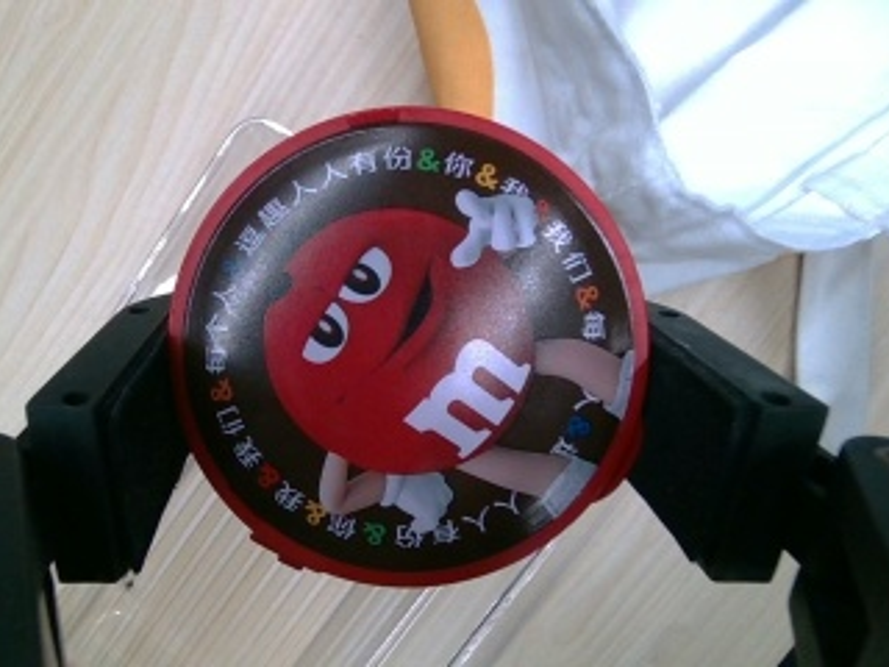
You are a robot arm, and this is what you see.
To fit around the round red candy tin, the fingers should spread 0.059 m.
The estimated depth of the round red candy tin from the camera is 0.072 m.
